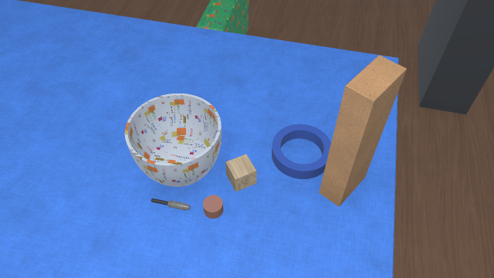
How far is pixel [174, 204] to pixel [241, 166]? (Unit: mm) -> 124mm
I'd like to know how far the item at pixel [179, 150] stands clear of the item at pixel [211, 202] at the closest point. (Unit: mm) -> 34mm
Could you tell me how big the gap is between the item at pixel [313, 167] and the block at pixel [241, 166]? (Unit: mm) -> 47mm
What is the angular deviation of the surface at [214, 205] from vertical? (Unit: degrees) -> 90°
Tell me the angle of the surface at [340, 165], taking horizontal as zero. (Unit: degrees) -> 90°
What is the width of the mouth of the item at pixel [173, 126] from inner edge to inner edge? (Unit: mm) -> 144mm
